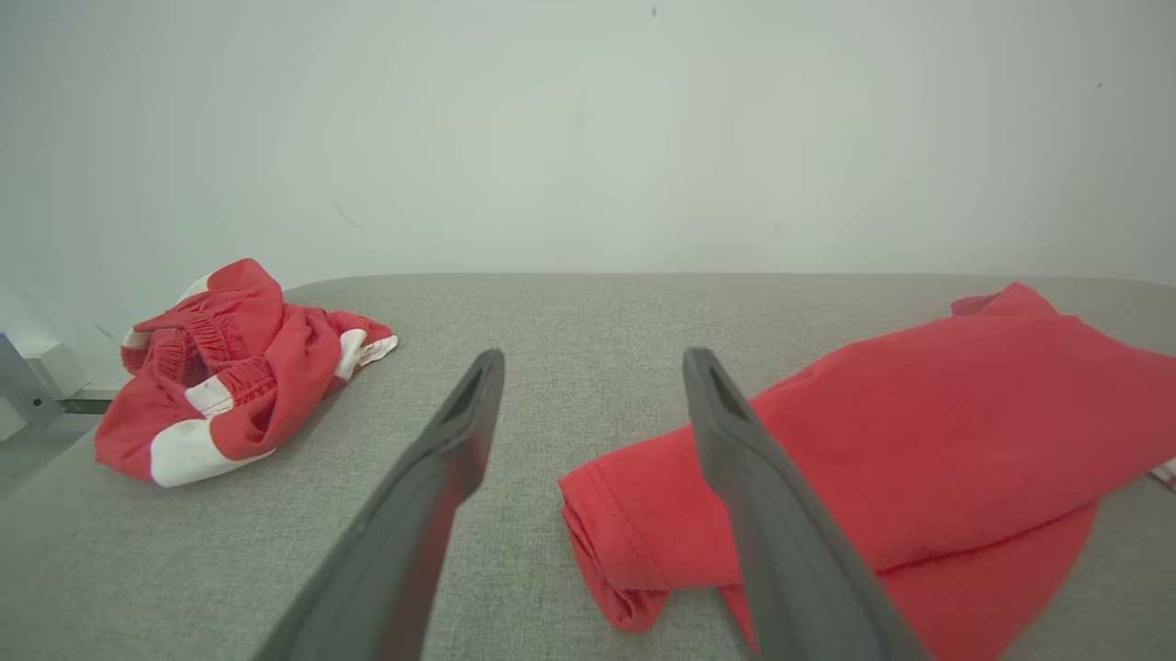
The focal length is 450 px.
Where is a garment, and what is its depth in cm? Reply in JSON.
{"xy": [197, 364], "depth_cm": 29.1}
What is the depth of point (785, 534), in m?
0.064
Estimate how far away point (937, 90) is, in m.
0.520
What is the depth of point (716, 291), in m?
0.397
